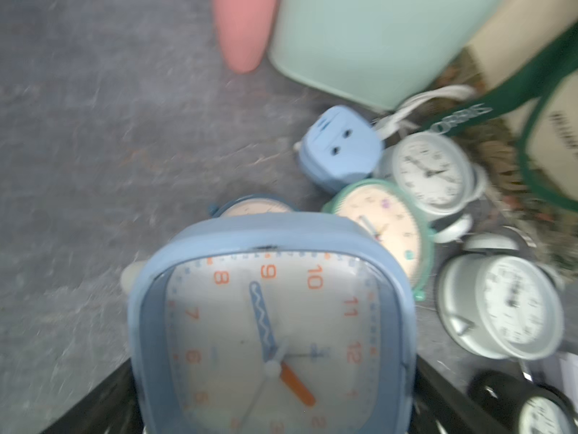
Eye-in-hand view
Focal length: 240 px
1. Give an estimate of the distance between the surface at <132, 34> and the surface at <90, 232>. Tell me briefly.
Around 0.261 m, point to point.
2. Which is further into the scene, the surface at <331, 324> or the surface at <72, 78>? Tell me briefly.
The surface at <72, 78> is farther.
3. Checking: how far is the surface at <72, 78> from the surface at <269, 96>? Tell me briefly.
My estimate is 0.248 m.
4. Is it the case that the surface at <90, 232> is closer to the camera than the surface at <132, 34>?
yes
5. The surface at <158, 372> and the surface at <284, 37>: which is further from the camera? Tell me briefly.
the surface at <284, 37>
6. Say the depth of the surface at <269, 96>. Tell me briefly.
About 0.344 m from the camera.
